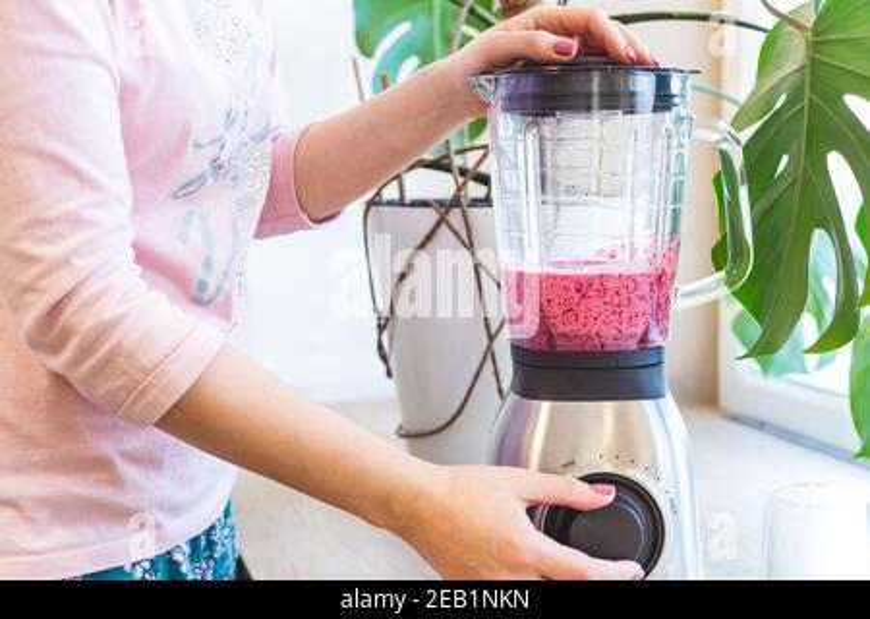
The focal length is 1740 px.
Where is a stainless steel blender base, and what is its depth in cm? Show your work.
Pixel: (615, 461)
Endpoints: (509, 397), (700, 546)
Apparent size = sqrt((700 - 509)^2 + (546 - 397)^2) = 242 px
Real size: about 16.4 cm
Distance from the camera = focal length * real size / apparent size = 1740 * 16.4 / 242 = 117.9 cm
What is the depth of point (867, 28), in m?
1.46
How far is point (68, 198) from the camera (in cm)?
113.8
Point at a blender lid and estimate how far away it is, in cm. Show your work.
Pixel: (590, 88)
Endpoints: (484, 76), (689, 88)
Apparent size = sqrt((689 - 484)^2 + (88 - 76)^2) = 205 px
Real size: about 14.1 cm
Distance from the camera = focal length * real size / apparent size = 1740 * 14.1 / 205 = 119.7 cm
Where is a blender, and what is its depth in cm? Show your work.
Pixel: (602, 291)
Endpoints: (590, 58), (617, 558)
Apparent size = sqrt((617 - 590)^2 + (558 - 58)^2) = 501 px
Real size: about 35.0 cm
Distance from the camera = focal length * real size / apparent size = 1740 * 35.0 / 501 = 121.6 cm
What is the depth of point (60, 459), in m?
1.31
